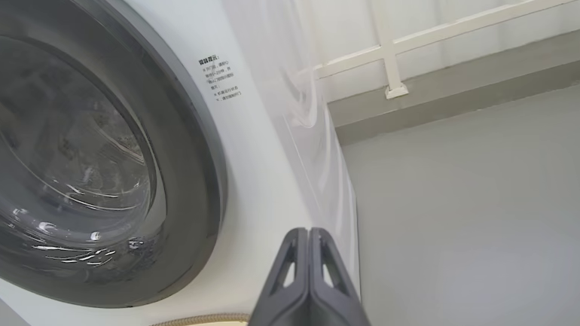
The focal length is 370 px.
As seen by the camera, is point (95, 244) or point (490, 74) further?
point (490, 74)

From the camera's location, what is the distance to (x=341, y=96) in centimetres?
144.3

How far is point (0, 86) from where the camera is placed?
462mm

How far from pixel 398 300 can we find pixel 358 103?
0.87 m

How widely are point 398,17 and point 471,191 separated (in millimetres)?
688

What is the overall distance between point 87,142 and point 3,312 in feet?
3.42

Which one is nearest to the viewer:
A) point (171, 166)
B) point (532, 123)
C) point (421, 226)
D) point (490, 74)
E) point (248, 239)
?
point (171, 166)

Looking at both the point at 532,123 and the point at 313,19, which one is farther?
the point at 313,19

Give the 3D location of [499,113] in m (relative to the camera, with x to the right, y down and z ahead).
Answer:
(0.637, -0.151, 1.131)

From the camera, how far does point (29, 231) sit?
546 mm

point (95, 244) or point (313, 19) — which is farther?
point (313, 19)

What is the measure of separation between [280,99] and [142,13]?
171 mm

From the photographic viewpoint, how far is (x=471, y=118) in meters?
1.16

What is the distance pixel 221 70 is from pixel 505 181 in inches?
28.99

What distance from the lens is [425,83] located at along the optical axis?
135.1 centimetres

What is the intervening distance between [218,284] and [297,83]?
329 mm

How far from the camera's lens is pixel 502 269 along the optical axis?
2.072 ft

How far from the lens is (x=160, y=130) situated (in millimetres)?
406

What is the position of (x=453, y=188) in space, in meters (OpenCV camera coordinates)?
(0.397, 0.063, 0.888)

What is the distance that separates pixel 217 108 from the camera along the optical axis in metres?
0.42

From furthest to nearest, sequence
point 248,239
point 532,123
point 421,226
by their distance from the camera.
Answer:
point 532,123
point 421,226
point 248,239

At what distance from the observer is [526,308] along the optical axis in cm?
55.0

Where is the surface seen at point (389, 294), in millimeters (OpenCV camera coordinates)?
(187, 250, 671)
